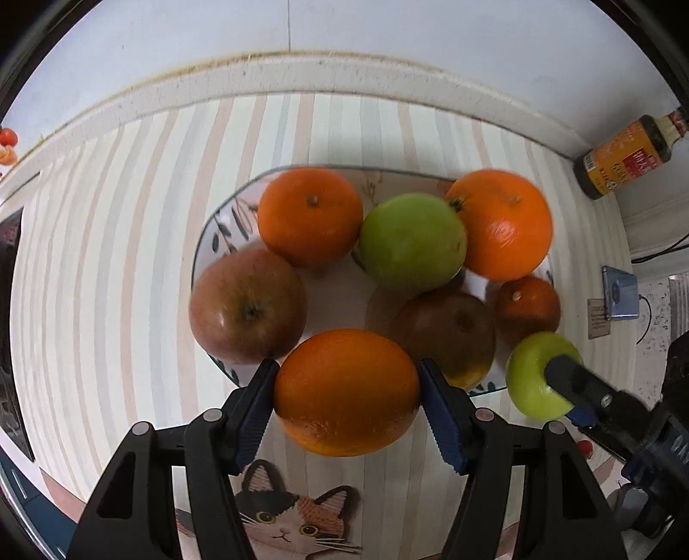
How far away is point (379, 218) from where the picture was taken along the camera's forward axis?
0.431 ft

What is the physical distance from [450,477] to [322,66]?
1.264 feet

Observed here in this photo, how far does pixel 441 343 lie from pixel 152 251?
0.722 feet

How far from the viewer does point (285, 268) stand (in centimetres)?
12.4

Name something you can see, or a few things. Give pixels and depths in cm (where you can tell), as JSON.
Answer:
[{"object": "large orange", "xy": [347, 392], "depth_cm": 7.9}, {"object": "desk", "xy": [129, 259], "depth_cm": 16.8}, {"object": "bottle", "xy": [625, 155]}, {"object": "small dark tangerine", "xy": [528, 310], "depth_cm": 14.3}, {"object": "russet-red apple", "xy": [248, 306], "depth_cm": 10.7}, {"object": "dark brownish apple", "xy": [448, 332], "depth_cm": 12.6}]

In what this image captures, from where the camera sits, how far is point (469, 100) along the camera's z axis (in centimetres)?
20.3

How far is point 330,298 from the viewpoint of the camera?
177mm

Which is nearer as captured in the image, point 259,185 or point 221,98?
point 259,185

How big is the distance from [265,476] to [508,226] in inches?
9.44

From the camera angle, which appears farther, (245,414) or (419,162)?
(419,162)

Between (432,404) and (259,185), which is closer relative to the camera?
(432,404)

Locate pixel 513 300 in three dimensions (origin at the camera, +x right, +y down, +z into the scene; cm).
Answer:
(11.2, 0.5, 15.1)

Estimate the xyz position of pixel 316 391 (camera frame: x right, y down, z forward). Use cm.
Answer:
(-1.0, 3.2, 8.0)

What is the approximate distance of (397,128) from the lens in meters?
0.21

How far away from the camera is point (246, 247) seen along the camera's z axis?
17.0 centimetres

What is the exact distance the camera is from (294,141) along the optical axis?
197 millimetres

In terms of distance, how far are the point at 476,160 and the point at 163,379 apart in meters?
0.34

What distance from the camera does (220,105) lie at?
193 mm
